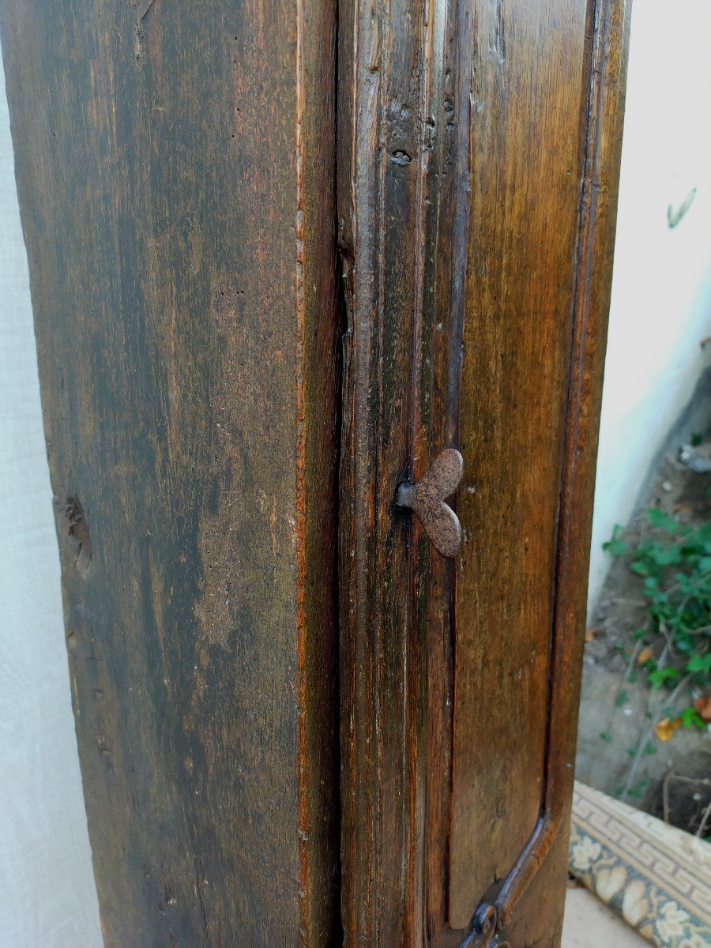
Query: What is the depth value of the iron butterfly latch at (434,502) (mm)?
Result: 547 mm
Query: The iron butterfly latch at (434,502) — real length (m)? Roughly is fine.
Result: 0.05 m
